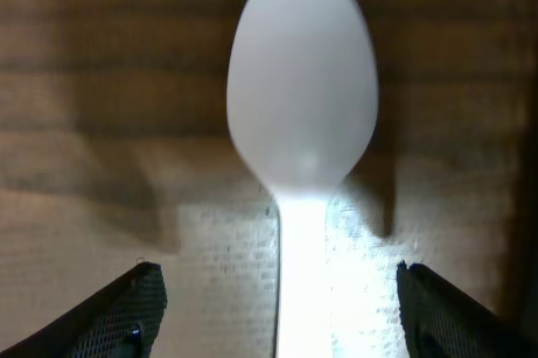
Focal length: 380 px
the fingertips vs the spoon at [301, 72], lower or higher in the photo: lower
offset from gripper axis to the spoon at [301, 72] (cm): right 1, up 5
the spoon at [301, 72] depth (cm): 8
